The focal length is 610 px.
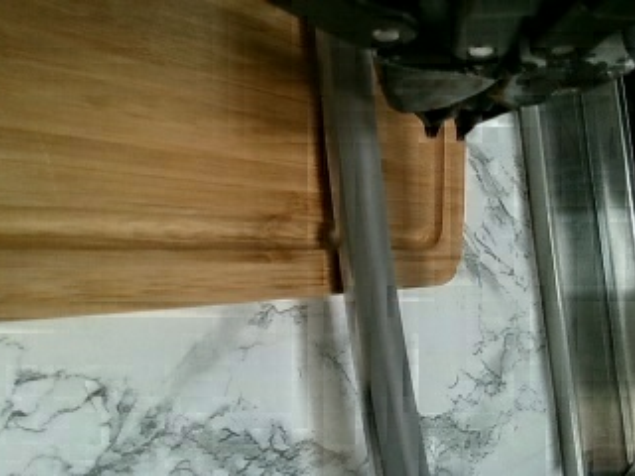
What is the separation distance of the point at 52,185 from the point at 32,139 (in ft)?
0.035

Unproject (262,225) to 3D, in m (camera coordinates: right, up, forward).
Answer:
(-0.016, 0.004, 0.179)

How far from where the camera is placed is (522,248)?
33.0 centimetres

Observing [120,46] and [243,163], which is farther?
[243,163]

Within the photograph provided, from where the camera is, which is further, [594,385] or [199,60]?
[594,385]

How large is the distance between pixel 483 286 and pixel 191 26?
0.192 m

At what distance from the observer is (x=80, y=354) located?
157 mm

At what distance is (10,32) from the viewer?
0.135 m

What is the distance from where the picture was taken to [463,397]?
275 mm

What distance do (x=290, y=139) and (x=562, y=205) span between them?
0.647ft

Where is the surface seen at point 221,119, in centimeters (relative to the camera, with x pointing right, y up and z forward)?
(-2.7, 3.3, 17.1)

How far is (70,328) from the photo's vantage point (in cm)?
15.6

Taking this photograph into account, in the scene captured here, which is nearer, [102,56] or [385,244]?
[102,56]

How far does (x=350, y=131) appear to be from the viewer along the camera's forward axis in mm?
189

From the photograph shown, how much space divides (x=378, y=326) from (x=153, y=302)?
67 mm

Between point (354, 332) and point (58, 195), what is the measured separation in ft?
0.307

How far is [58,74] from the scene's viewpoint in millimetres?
141

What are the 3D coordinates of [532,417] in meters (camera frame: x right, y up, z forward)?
(0.113, -0.094, 0.318)

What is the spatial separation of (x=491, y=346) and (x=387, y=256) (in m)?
0.134

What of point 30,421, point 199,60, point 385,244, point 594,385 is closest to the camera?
point 30,421

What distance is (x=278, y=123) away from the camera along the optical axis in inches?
7.31

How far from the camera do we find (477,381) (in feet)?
0.934

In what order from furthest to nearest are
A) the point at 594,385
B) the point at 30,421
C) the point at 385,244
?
the point at 594,385, the point at 385,244, the point at 30,421
